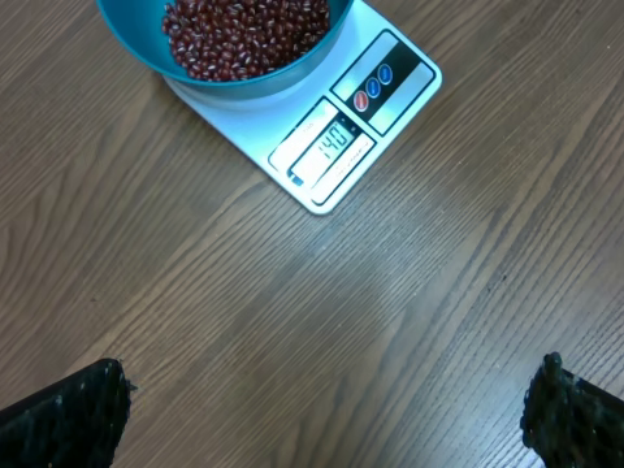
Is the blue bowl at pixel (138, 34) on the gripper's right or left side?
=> left
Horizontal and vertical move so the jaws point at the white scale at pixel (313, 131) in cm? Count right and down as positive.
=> -1.6, -0.1
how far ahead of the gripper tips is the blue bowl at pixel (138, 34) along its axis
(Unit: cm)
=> 23.4
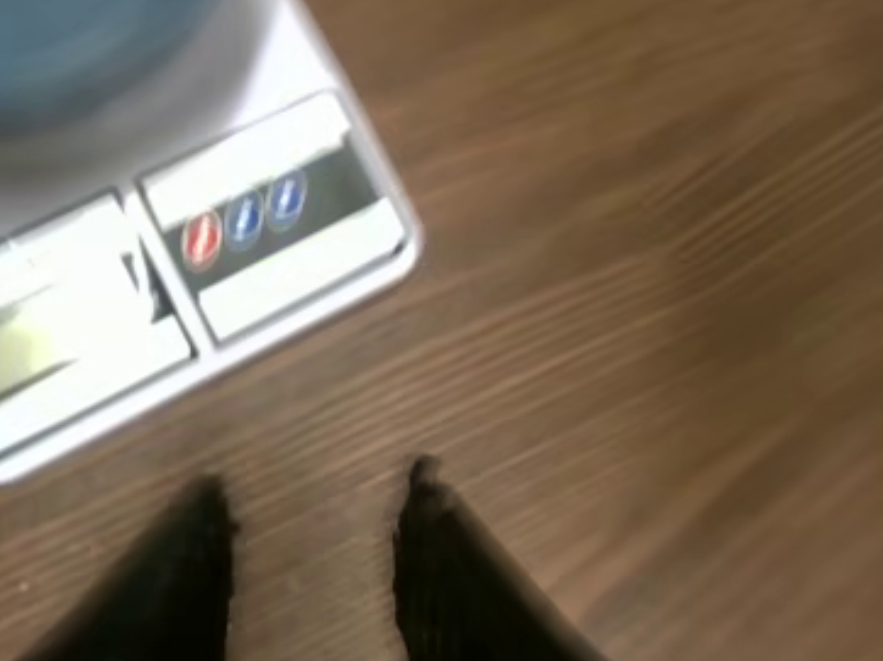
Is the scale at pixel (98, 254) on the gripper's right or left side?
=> left
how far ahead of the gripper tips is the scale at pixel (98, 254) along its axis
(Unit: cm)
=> 13.6
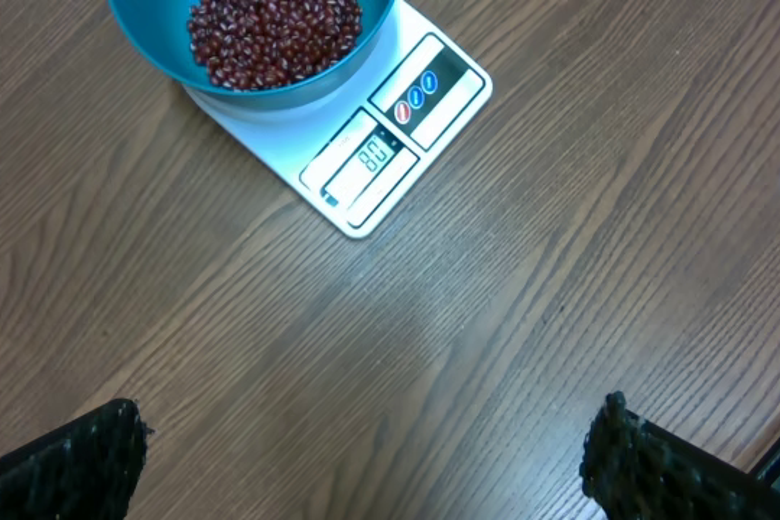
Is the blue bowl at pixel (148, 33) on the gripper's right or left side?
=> left
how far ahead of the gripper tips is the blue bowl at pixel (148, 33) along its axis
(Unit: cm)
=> 22.9
